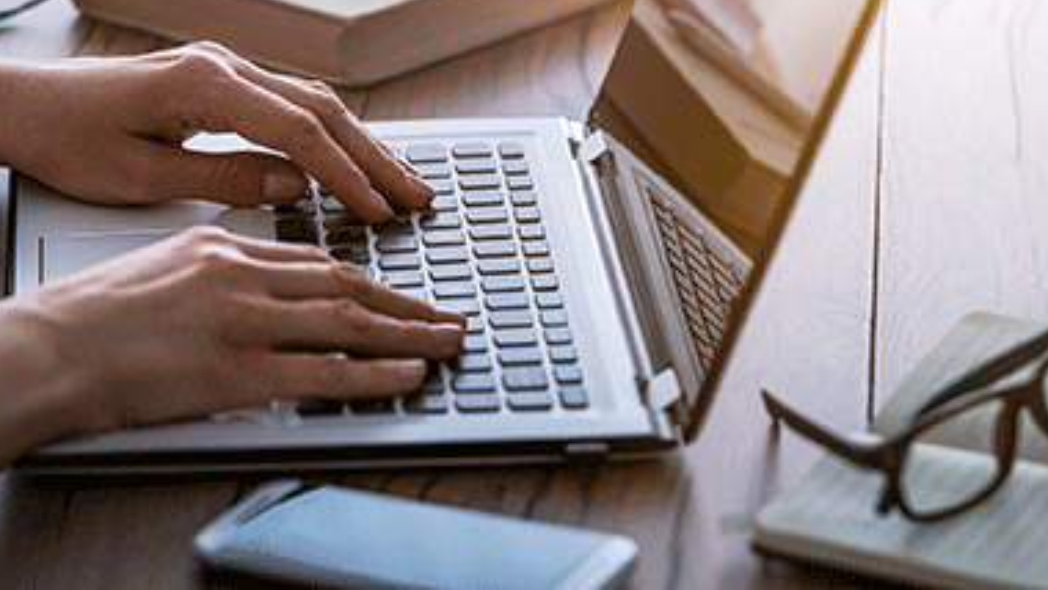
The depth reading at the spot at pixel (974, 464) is 932 millimeters.
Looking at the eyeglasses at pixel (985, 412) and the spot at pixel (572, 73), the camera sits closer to the eyeglasses at pixel (985, 412).
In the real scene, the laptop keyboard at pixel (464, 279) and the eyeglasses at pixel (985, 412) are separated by 195 millimeters, point to point.
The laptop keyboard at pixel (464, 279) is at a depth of 1031 millimeters.
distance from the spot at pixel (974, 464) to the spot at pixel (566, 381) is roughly 138 millimeters
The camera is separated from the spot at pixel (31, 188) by 1087 millimeters.
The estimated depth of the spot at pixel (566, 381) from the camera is 972 millimeters.
